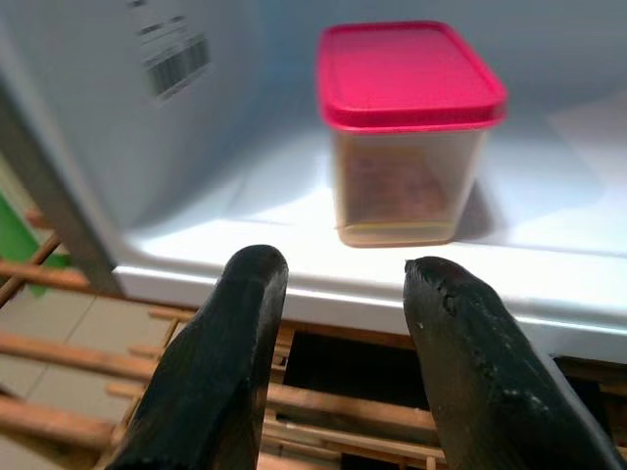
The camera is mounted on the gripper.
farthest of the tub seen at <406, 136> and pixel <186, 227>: Pixel <186, 227>.
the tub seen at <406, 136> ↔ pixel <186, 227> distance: 0.102 meters.
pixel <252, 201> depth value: 0.187 meters.
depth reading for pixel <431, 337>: 0.081 meters.
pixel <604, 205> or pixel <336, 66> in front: Pixel <336, 66>.
